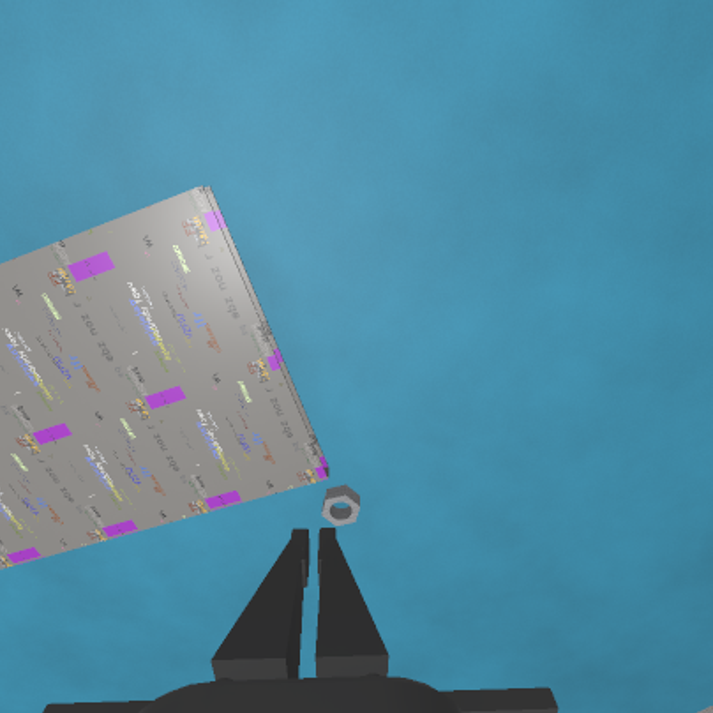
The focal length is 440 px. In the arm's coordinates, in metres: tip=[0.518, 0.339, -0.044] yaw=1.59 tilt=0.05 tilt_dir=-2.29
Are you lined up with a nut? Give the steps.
Nut: pixel (341, 512)
Where the gripper would land: (322, 476)
Offset right in the picture ≈ 0.009 m
Offset up in the picture ≈ -0.018 m
Picture right, in the arm's axes = (cos(yaw), sin(yaw)) = (cos(1.59), sin(1.59)) = (-0.019, 1.000)
Picture up, in the arm's axes = (-sin(yaw), cos(yaw)) = (-1.000, -0.019)
Move = offset right × picture right + offset up × picture up = 0.009 × (-0.019, 1.000) + (-0.018) × (-1.000, -0.019) = (0.018, 0.009) m
New position = tip + move = (0.518, 0.339) + (0.018, 0.009) = (0.536, 0.348) m
Distance to move = √(0.018² + 0.009²) = 0.02012 m
Lined up (within 0.02 m)? 0.02012 ≥ 0.02, so no
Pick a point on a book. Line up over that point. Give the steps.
Book: pixel (78, 387)
Where the gripper would land: (322, 476)
Offset right in the picture ≈ -0.095 m
Offset up in the picture ≈ 0.048 m
Picture right, in the arm's axes = (cos(yaw), sin(yaw)) = (cos(1.59), sin(1.59)) = (-0.019, 1.000)
Picture up, in the arm's axes = (-sin(yaw), cos(yaw)) = (-1.000, -0.019)
Move = offset right × picture right + offset up × picture up = -0.095 × (-0.019, 1.000) + 0.048 × (-1.000, -0.019) = (-0.046, -0.096) m
New position = tip + move = (0.518, 0.339) + (-0.046, -0.096) = (0.472, 0.243) m
Distance to move = √((-0.046)² + (-0.096)²) = 0.106 m
Lined up before the move (within 0.02 m)? 0.106 ≥ 0.02, so no
